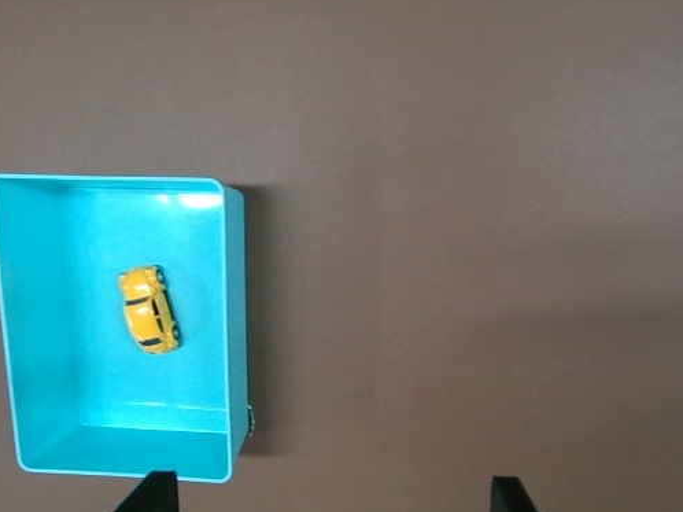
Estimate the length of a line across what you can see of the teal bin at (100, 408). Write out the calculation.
Physical size ≈ 25.1 cm
Edges: (3, 331), (245, 323)
Size in the image = √((245 − 3)² + (331 − 323)²) = 242 px
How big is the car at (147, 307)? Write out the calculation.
Physical size ≈ 10.4 cm
Edges: (137, 267), (159, 353)
Size in the image = √((159 − 137)² + (353 − 267)²) = 89 px
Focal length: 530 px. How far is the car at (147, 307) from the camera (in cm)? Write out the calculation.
Depth = focal length × physical size ÷ size in the image = 530 × 10.4 ÷ 89 = 61.9 cm
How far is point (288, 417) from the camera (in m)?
0.660
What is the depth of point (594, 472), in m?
0.655
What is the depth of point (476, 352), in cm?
63.3
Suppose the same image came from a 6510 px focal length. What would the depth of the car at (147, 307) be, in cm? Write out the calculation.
Depth = focal length × physical size ÷ size in the image = 6510 × 10.4 ÷ 89 = 760.7 cm
